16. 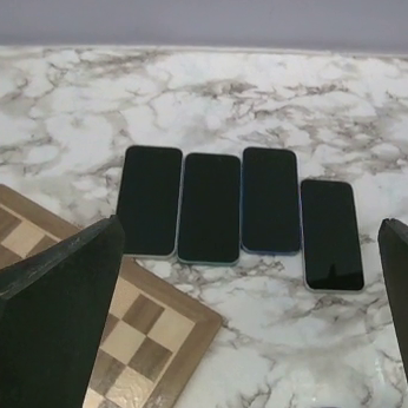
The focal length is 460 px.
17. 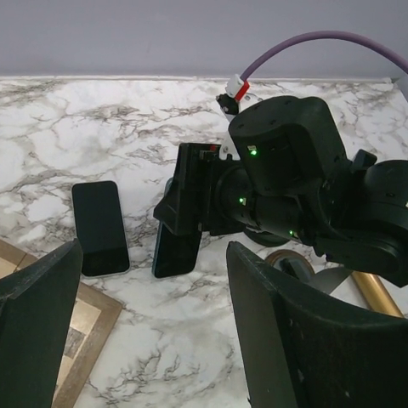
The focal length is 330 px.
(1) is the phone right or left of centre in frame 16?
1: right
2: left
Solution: 1: right
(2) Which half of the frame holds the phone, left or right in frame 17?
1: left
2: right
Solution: 1: left
